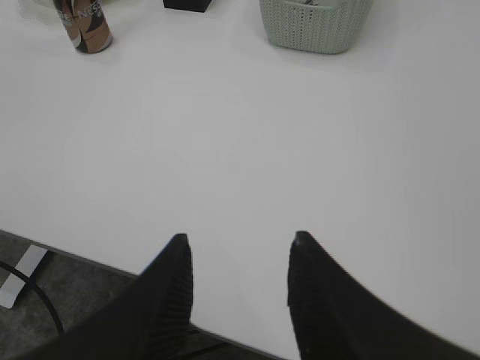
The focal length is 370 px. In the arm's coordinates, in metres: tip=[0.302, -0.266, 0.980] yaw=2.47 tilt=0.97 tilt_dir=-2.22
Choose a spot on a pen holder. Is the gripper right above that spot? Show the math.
Pen holder: at (325, 26)
Spot straight below the gripper: (244, 332)
Error right in the image ≈ 0.112 m
Error up in the image ≈ 0.355 m
Image right, in the arm's axes = (cos(yaw), sin(yaw)) = (cos(2.47), sin(2.47)) = (-0.783, 0.622)
Image up, in the arm's axes = (-sin(yaw), cos(yaw)) = (-0.622, -0.783)
Move = error right × image right + error up × image up = 0.112 × (-0.783, 0.622) + 0.355 × (-0.622, -0.783) = (-0.309, -0.208) m
Target = tip + move = (0.302, -0.266) + (-0.309, -0.208) = (-0.007, -0.474) m
Distance to move = √((-0.309)² + (-0.208)²) = 0.372 m
Lined up (within 0.02 m)? 0.372 ≥ 0.02, so no
